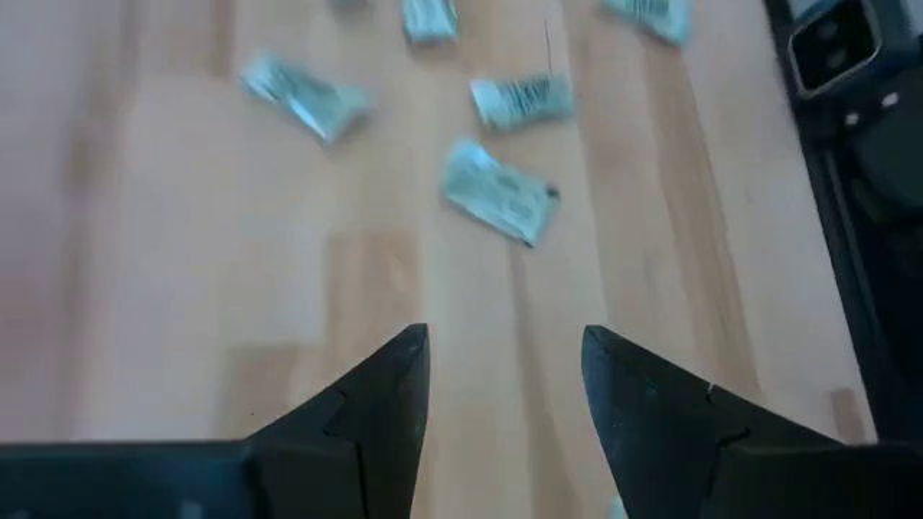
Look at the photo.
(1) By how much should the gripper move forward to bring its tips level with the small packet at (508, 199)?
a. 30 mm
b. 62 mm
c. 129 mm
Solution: c
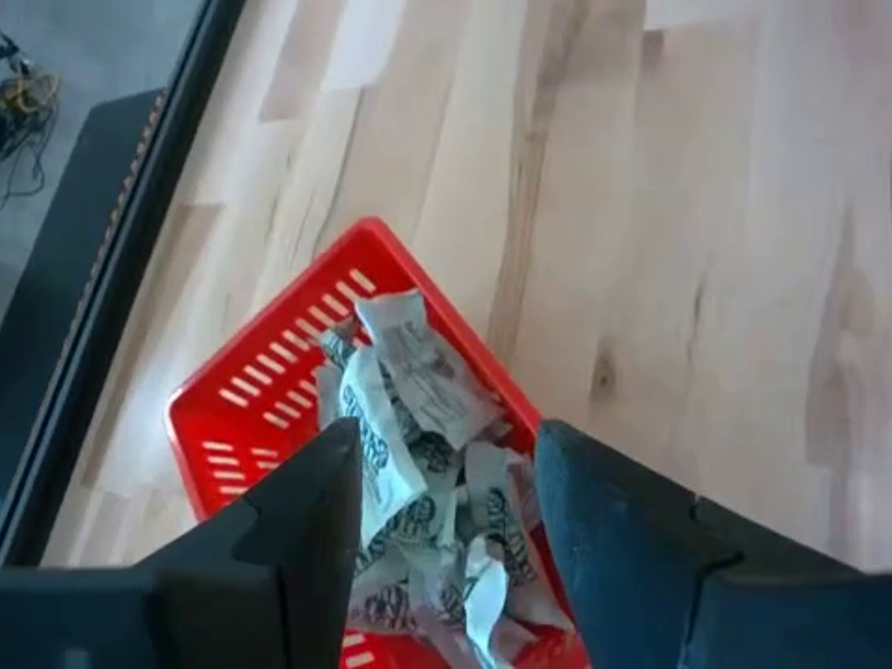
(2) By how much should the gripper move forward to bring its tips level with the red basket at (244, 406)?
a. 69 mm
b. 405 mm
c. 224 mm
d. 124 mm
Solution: d
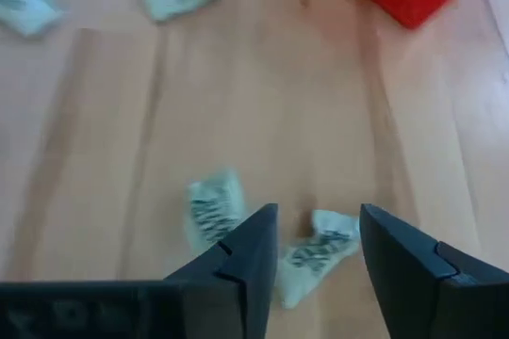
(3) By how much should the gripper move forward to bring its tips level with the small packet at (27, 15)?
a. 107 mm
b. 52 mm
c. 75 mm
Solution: c
